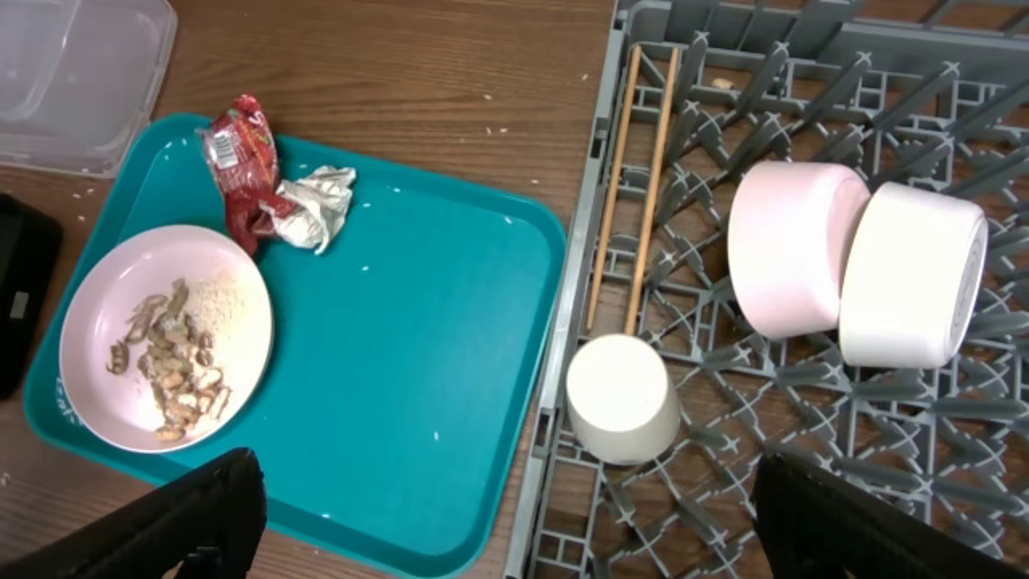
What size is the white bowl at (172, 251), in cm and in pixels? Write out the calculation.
Actual size ~ 18.5 cm
Edge pixels: (84, 421), (249, 256)
Size in the image = sqrt((249 - 84)**2 + (421 - 256)**2) = 233 px
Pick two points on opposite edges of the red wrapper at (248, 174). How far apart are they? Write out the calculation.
Actual size ~ 5.2 cm
Edge pixels: (217, 185), (276, 165)
Size in the image = sqrt((276 - 217)**2 + (185 - 165)**2) = 62 px
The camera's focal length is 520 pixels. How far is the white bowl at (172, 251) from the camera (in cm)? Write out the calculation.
Depth = focal length * actual size / size in the image = 520 * 18.5 / 233 = 41.3 cm
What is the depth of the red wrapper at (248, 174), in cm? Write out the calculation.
Depth = focal length * actual size / size in the image = 520 * 5.2 / 62 = 43.6 cm
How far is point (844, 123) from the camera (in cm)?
42.0
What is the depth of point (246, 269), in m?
0.427
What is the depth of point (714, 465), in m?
0.377
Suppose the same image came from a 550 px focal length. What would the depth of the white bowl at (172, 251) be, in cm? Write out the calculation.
Depth = focal length * actual size / size in the image = 550 * 18.5 / 233 = 43.7 cm
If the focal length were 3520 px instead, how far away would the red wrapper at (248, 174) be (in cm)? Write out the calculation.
Depth = focal length * actual size / size in the image = 3520 * 5.2 / 62 = 295.2 cm
